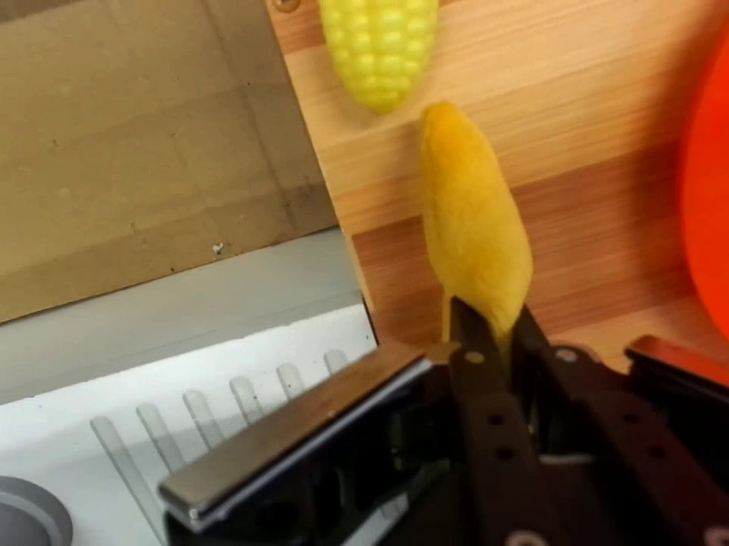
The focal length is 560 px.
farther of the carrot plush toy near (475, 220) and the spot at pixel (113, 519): spot at pixel (113, 519)
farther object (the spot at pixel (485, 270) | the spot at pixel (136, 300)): spot at pixel (136, 300)
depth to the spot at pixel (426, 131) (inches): 6.4
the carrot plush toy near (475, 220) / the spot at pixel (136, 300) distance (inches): 8.0
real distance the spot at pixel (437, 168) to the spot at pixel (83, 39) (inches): 7.6
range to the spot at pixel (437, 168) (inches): 6.1
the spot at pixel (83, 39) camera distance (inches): 10.2
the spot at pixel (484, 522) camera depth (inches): 2.8
